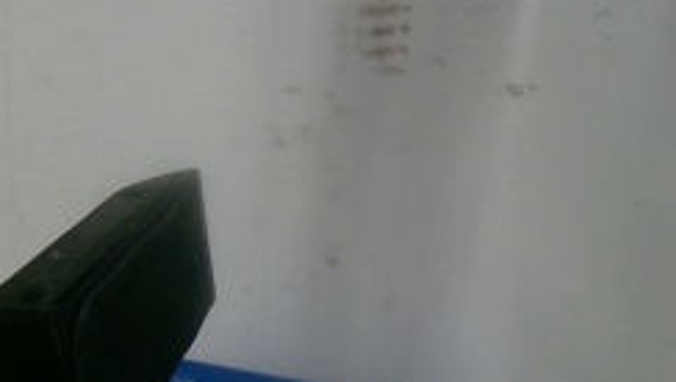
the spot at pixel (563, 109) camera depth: 0.309 m
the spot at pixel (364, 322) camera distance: 0.360 m
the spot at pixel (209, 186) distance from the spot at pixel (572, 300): 0.222 m
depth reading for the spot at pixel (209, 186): 0.373 m
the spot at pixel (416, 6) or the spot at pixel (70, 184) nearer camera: the spot at pixel (416, 6)
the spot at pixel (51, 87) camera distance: 0.391 m
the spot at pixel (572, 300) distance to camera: 0.324 m
